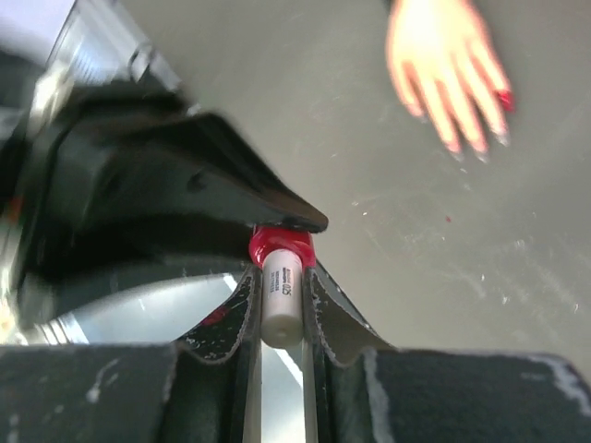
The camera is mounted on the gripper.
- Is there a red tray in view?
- Nope
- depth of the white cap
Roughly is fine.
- About 5 in from the camera.
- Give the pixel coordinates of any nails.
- column 503, row 97
